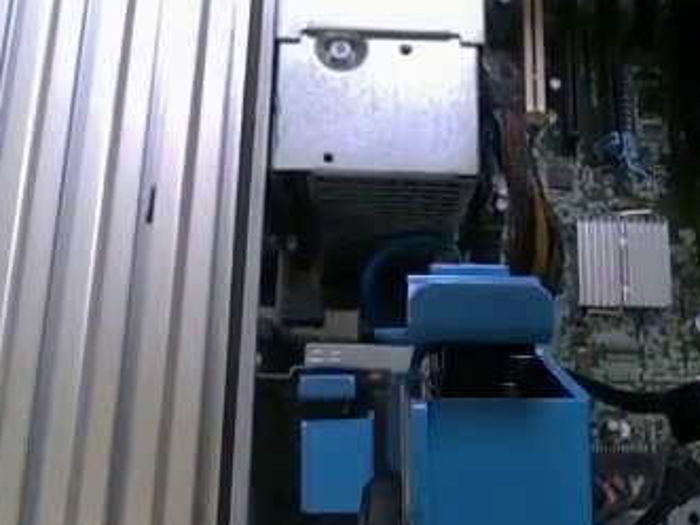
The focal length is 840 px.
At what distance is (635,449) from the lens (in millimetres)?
369

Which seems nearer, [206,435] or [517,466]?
[517,466]

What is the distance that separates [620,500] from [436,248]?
148 millimetres

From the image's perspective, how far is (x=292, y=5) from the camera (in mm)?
261

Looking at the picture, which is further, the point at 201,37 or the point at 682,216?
the point at 201,37

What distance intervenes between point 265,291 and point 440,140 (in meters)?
0.072

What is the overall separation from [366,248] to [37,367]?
0.182 meters

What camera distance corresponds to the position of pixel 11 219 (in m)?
0.423

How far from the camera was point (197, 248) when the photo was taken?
42.1 cm

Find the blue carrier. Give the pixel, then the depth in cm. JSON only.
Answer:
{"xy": [498, 473], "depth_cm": 10.2}

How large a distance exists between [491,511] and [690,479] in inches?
10.94

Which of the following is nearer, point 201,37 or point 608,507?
point 608,507

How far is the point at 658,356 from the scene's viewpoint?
1.244 ft

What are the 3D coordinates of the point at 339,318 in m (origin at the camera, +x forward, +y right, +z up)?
(0.302, -0.003, -0.020)

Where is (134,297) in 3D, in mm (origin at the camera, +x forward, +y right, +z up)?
(414, -105, -17)

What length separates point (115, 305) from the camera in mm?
413

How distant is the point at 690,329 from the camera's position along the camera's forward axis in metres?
0.381

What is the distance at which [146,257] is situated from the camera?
1.376 ft
